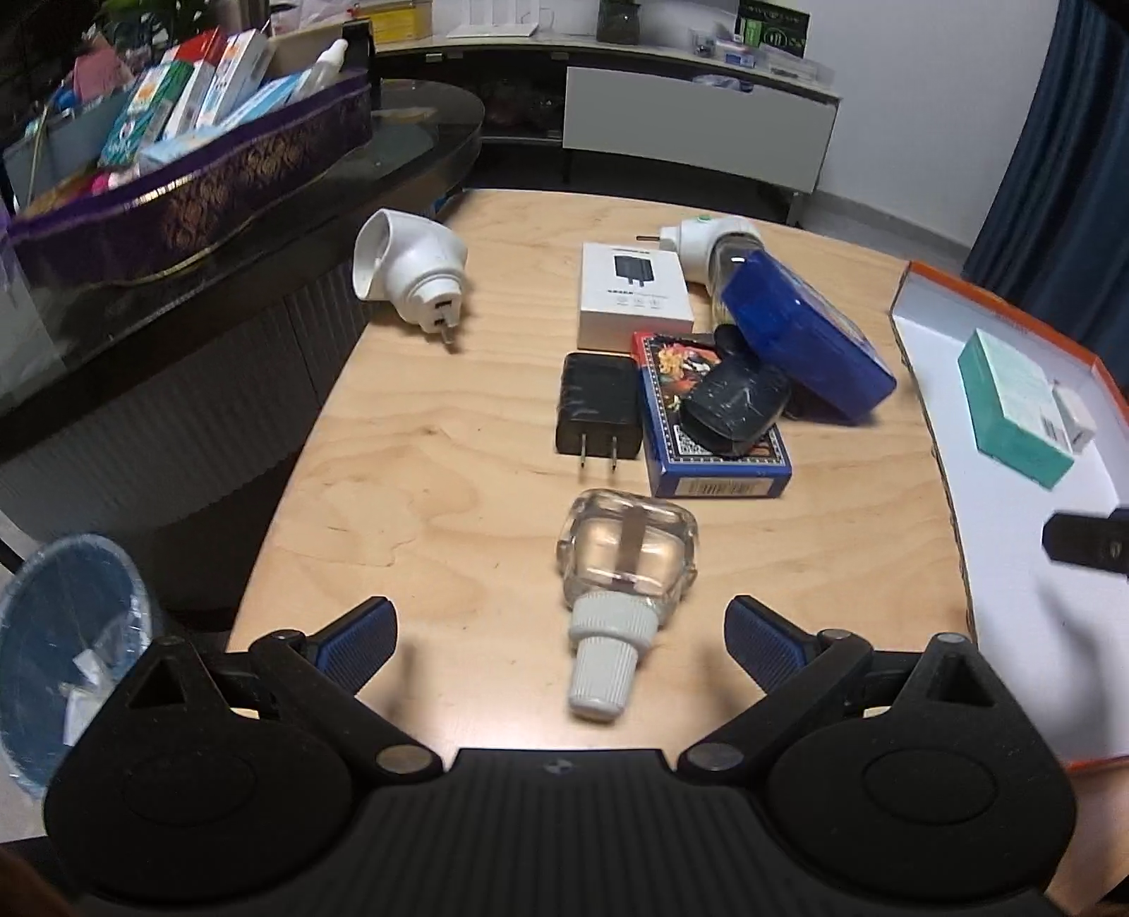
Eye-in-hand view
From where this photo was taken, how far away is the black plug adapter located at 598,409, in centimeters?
~21.5 cm.
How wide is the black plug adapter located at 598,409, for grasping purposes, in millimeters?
~33 mm.
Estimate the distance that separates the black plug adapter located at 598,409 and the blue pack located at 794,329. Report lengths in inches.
~3.7 in.
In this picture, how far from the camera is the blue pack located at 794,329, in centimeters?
~20.5 cm.
